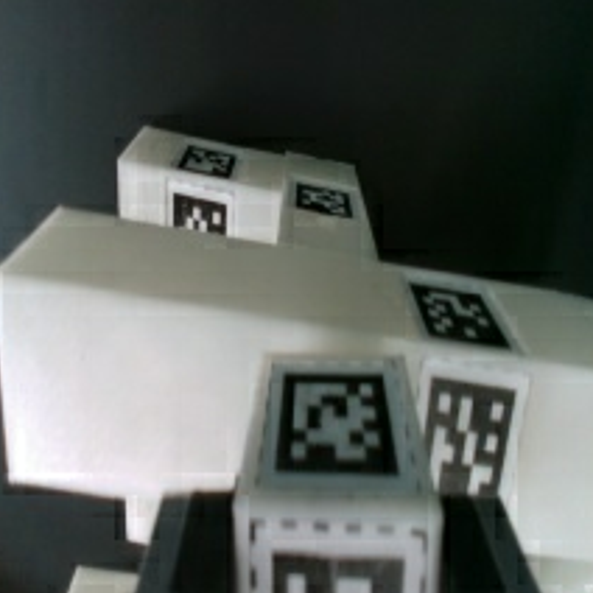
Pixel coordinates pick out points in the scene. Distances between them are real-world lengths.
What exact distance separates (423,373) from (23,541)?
0.232 metres

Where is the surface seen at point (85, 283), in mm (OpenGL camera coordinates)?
(-49, 2, -102)

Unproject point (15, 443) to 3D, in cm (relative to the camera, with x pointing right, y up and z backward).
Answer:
(-6.8, -2.0, -10.8)

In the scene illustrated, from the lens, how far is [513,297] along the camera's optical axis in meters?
0.128

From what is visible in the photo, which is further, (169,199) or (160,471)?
(169,199)

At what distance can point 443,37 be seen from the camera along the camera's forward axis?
0.188m

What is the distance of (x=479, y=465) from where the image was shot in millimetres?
111

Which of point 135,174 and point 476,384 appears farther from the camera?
point 135,174

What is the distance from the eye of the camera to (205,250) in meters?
0.122

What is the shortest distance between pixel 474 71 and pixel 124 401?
16.1cm

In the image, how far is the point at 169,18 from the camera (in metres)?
0.187

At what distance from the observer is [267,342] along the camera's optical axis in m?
0.103

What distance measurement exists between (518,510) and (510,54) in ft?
0.401

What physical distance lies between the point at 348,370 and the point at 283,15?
0.416 ft

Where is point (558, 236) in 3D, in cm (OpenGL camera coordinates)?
(12.2, 1.6, -20.6)

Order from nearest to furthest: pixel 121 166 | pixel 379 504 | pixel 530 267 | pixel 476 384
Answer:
1. pixel 379 504
2. pixel 476 384
3. pixel 121 166
4. pixel 530 267

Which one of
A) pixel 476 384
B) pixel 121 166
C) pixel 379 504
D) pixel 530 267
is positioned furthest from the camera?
pixel 530 267

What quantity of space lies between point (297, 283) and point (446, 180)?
11.2 centimetres

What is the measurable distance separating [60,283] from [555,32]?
0.195 m

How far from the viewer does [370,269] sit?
0.419ft

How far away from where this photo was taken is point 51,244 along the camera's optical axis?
112 millimetres

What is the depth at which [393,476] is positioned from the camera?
7.0 centimetres
